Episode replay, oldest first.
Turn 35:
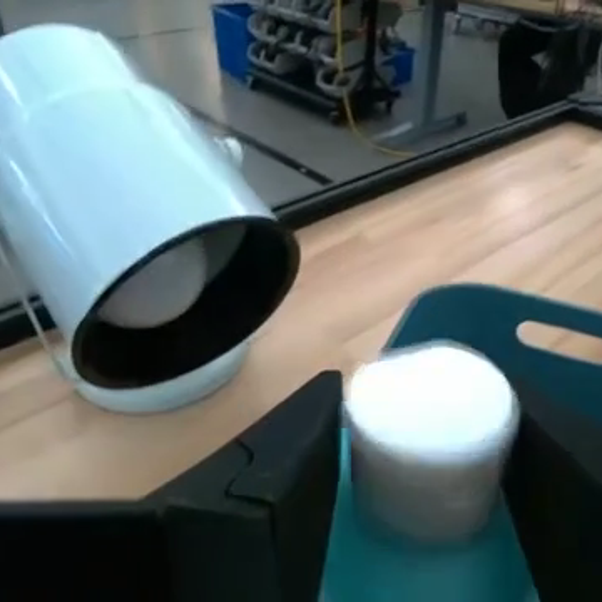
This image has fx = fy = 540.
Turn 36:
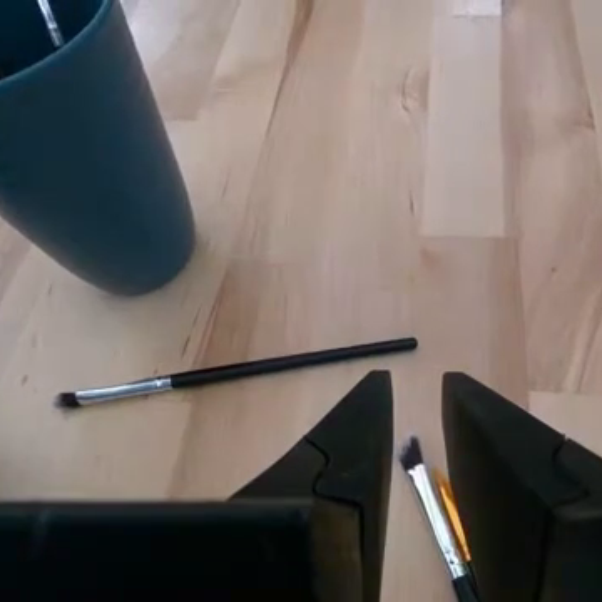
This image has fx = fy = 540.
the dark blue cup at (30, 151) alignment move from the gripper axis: Left 120 millimeters / up 43 millimeters
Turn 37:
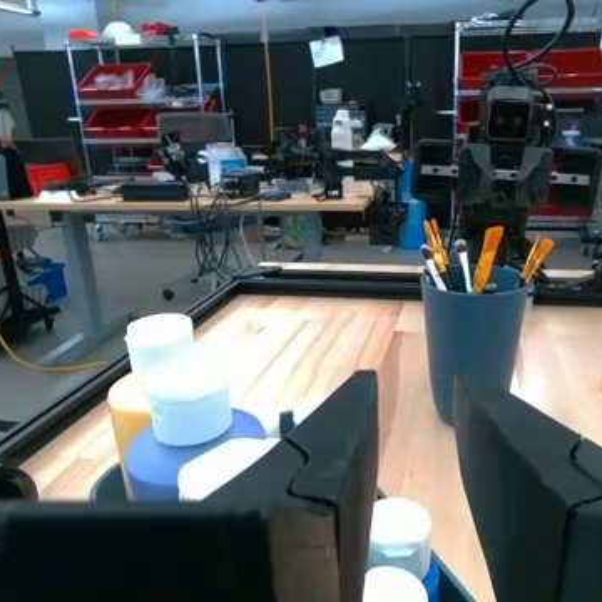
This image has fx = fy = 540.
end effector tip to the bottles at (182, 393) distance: 147 millimeters
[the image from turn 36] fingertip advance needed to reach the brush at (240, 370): 114 millimeters
